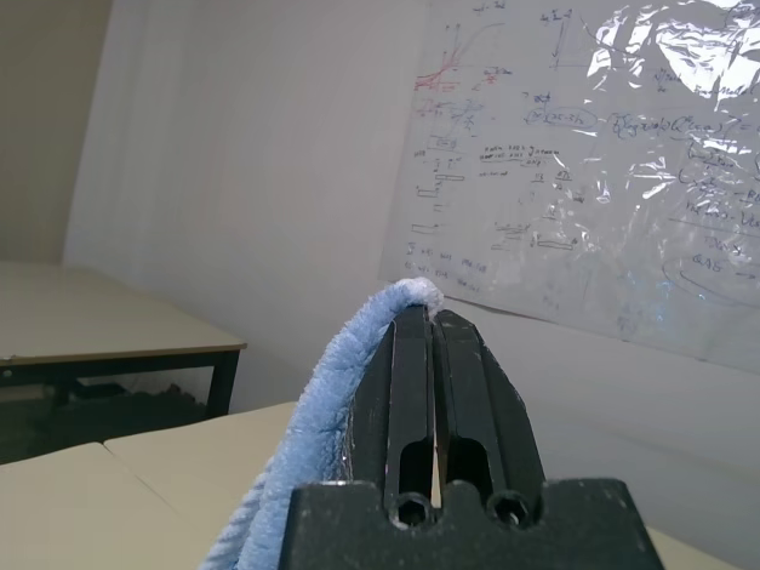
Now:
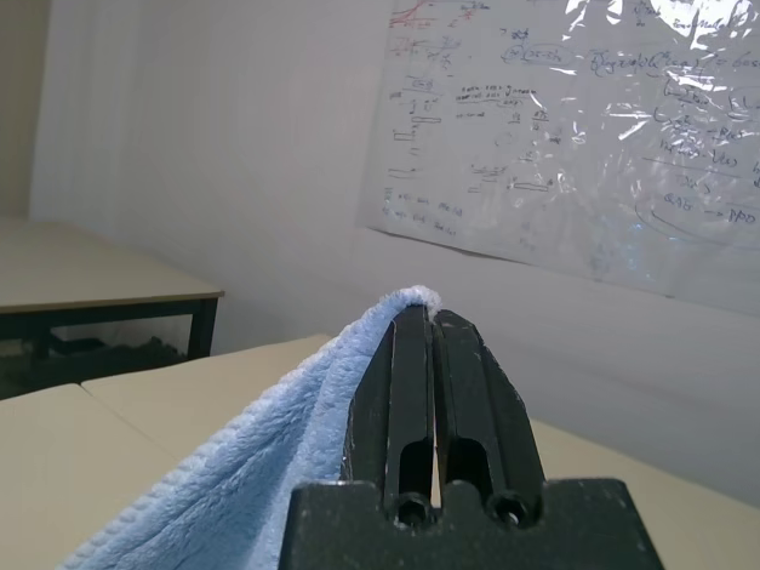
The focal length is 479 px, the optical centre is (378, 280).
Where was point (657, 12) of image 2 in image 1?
[678, 79]
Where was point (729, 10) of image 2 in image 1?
[749, 77]
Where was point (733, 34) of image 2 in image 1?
[755, 100]
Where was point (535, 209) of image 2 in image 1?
[559, 267]
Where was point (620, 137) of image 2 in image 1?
[644, 197]
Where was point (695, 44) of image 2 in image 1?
[717, 109]
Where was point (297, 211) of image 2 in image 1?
[320, 264]
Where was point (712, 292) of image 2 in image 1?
[748, 357]
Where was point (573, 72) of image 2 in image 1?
[596, 134]
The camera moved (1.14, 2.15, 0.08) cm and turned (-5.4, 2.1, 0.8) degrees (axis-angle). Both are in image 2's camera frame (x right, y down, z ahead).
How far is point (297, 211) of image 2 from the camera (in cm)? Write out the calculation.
Match in image 1: (320, 264)
Lens distortion: small
With the camera's turn undone = (320, 264) rotated by (5.4, -2.1, -0.8) degrees = (301, 219)
Disparity in y = 219 - 211 = 8 px, too small to triangulate
Estimated depth ~ 125.9 cm
